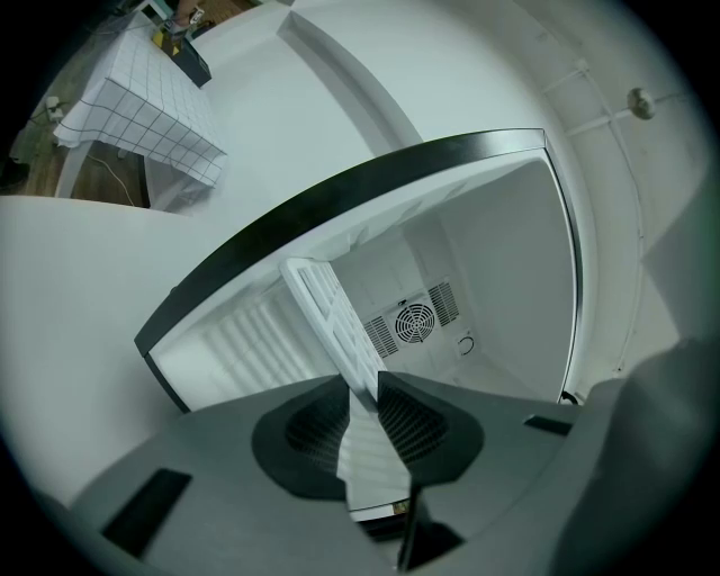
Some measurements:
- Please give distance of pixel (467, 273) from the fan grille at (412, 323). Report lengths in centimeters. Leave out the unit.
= 14.8
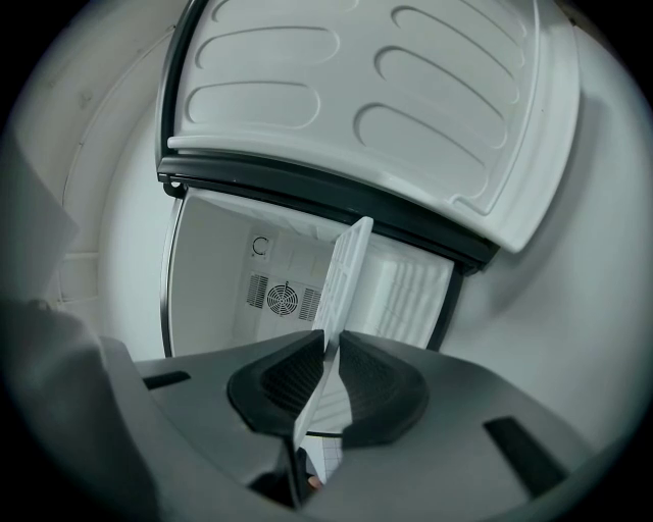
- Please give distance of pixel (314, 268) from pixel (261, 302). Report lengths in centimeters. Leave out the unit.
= 17.5
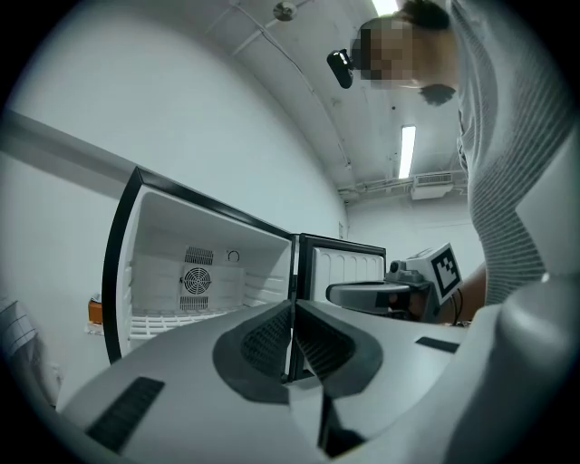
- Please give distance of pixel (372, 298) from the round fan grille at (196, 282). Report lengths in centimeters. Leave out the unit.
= 45.2
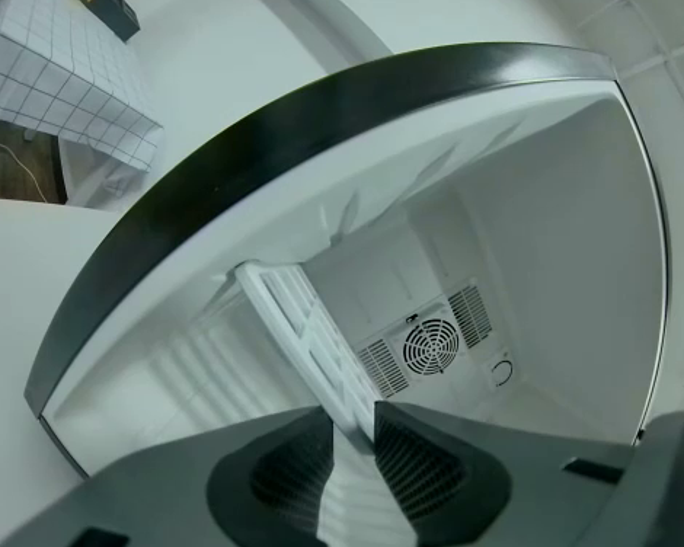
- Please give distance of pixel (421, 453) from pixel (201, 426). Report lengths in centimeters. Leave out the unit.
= 22.8
